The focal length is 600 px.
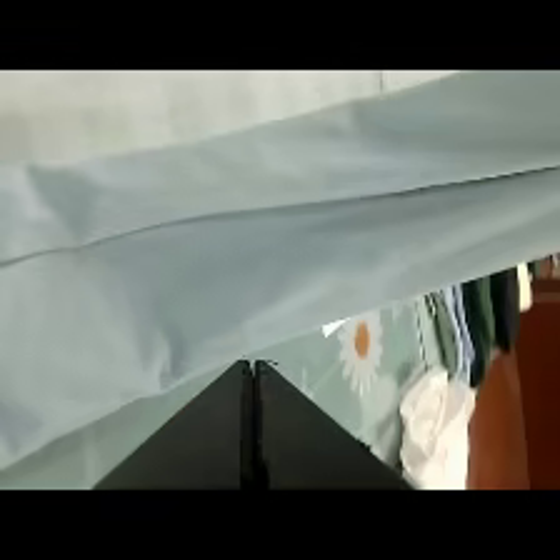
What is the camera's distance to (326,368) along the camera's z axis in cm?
58.3

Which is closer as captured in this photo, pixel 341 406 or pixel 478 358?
pixel 341 406

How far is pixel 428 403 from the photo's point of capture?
2.530 feet

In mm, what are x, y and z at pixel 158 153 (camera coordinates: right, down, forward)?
(-67, -89, 393)

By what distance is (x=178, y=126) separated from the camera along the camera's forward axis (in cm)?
41.6

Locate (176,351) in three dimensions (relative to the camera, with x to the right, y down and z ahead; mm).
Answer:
(-53, 39, 375)

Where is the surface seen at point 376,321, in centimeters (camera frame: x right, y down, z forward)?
(13.1, 3.6, 68.5)

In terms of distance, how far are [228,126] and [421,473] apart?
46.9cm

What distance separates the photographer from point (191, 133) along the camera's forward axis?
16.77 inches

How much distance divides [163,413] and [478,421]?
77.2 centimetres

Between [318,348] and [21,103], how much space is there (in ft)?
1.145

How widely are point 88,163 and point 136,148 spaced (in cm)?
4.2

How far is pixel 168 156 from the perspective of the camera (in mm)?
398

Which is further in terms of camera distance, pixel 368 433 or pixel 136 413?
pixel 368 433

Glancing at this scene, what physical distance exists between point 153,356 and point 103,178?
0.111m

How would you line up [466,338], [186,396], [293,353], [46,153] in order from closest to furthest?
[46,153] < [186,396] < [293,353] < [466,338]

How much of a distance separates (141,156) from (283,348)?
0.709ft

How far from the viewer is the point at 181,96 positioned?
1.376ft

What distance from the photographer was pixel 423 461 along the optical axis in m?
0.709

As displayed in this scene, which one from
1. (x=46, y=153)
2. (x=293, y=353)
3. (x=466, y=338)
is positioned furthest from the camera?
(x=466, y=338)

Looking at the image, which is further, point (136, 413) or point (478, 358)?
point (478, 358)

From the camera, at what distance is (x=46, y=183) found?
325 millimetres

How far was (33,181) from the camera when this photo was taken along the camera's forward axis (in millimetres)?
319
